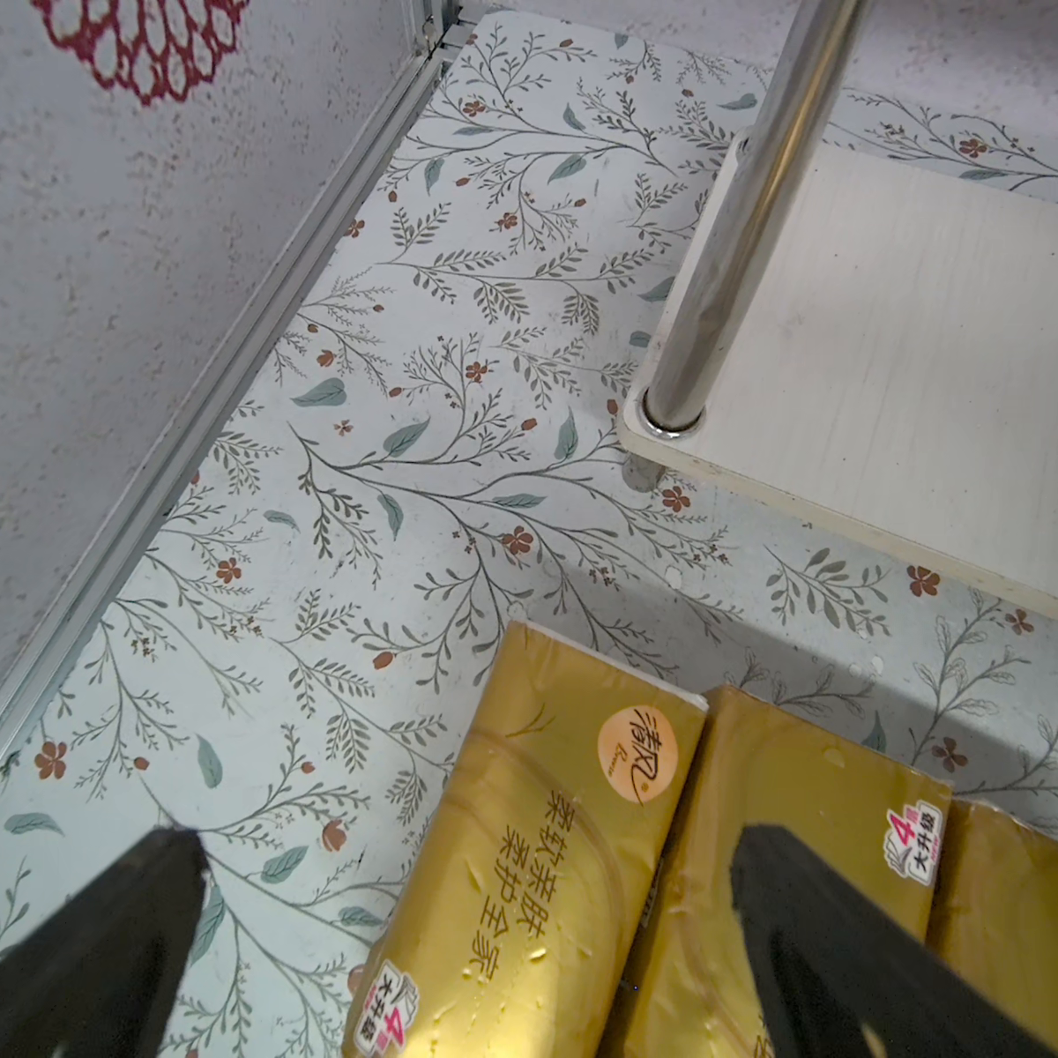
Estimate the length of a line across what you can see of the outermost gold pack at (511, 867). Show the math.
True span ≈ 7.8 cm
Edges: (426, 836), (640, 914)
Apparent span = √((640 − 426)² + (914 − 836)²) = 228 px
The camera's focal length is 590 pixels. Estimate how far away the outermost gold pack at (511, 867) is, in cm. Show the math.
Distance = focal length × true span ÷ apparent span = 590 × 7.8 ÷ 228 = 20.2 cm
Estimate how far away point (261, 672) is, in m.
0.31
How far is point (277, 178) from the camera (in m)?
0.43
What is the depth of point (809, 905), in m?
0.08
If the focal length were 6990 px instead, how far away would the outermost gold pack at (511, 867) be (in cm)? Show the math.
Distance = focal length × true span ÷ apparent span = 6990 × 7.8 ÷ 228 = 239.1 cm
